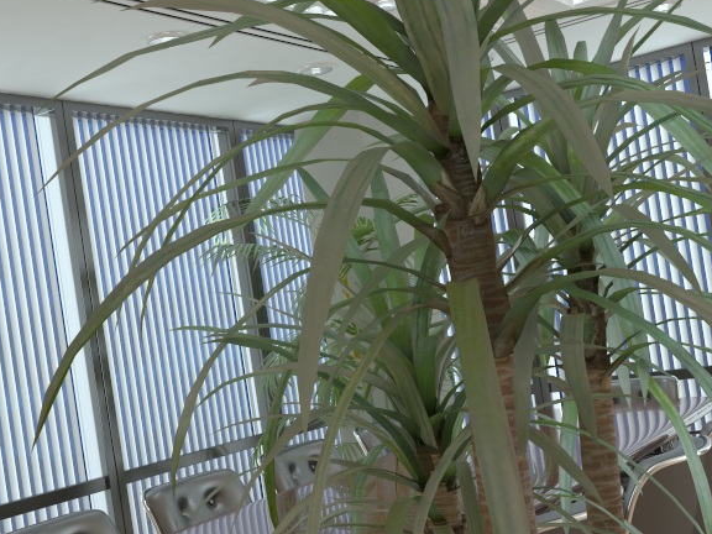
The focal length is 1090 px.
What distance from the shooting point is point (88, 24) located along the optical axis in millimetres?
5196

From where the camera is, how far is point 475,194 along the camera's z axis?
3.12ft

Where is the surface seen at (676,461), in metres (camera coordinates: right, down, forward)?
(1.07, 0.65, 3.60)

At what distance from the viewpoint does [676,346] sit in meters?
1.03

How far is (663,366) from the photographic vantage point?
7983mm

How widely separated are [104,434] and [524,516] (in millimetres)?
6007

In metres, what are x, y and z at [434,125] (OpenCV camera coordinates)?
(0.07, -0.12, 0.94)

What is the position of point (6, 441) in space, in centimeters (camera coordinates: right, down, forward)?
(-192, 96, 596)

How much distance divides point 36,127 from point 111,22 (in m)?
1.57

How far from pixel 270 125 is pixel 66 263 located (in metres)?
5.80

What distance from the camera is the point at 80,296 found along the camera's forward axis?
254 inches

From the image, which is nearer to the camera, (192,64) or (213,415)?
(192,64)

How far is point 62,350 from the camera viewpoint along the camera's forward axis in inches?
251

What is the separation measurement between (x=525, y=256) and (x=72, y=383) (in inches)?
223

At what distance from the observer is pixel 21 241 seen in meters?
6.33

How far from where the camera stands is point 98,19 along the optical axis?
5.14m

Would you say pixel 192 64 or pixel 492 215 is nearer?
pixel 192 64

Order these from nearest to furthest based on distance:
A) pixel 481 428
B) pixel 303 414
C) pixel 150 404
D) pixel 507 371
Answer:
1. pixel 303 414
2. pixel 481 428
3. pixel 507 371
4. pixel 150 404

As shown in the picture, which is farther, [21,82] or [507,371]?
[21,82]

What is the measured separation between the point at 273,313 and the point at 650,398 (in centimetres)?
294

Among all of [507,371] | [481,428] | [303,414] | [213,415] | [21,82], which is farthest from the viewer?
[213,415]

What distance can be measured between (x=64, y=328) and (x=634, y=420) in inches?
131

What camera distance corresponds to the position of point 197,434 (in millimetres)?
7305
